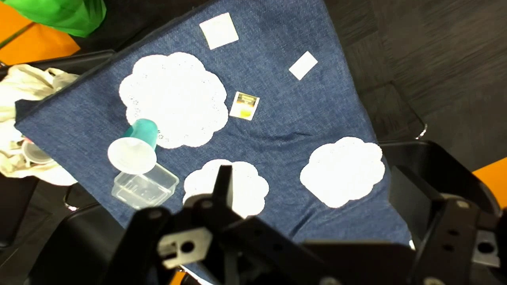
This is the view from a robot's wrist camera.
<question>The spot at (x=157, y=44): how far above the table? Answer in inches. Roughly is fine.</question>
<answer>0</answer>
